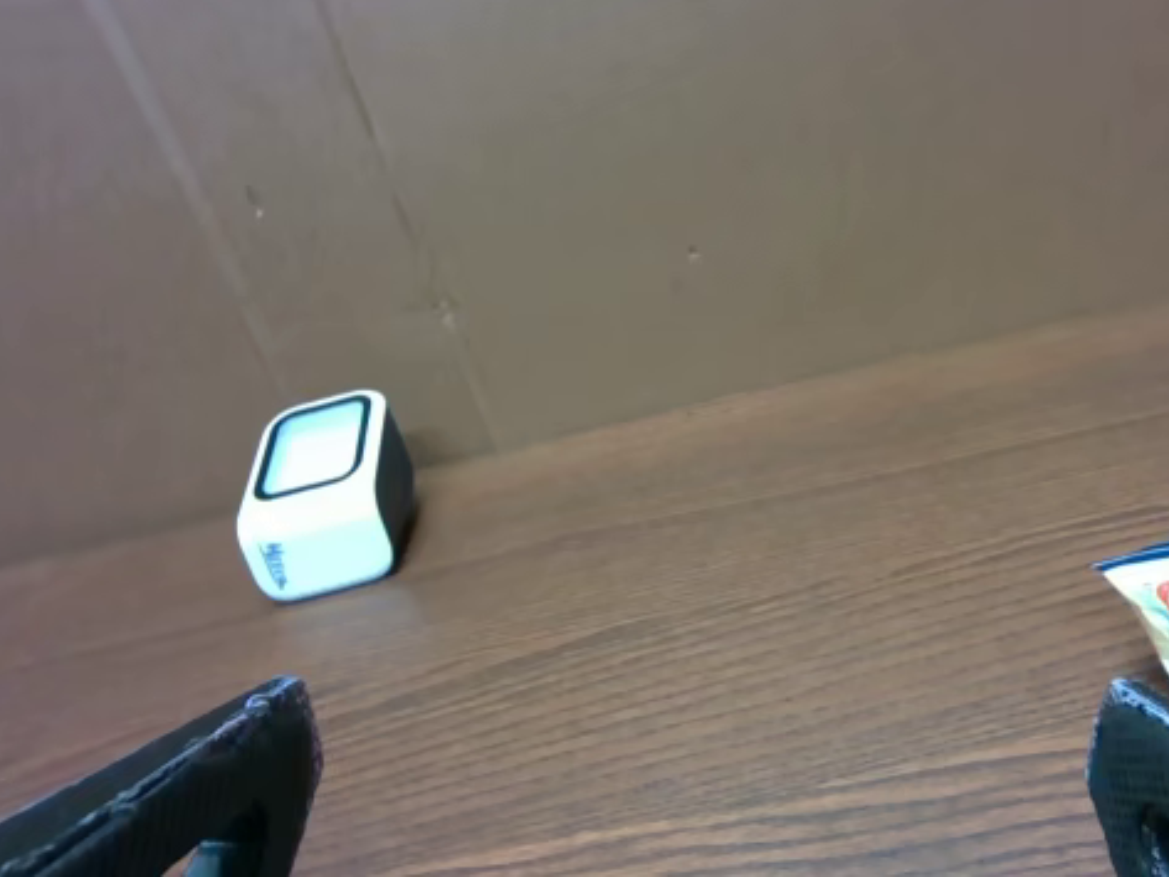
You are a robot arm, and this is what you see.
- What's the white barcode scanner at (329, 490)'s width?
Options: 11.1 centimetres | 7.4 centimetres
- 11.1 centimetres
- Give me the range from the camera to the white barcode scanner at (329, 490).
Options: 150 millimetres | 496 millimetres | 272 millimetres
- 496 millimetres
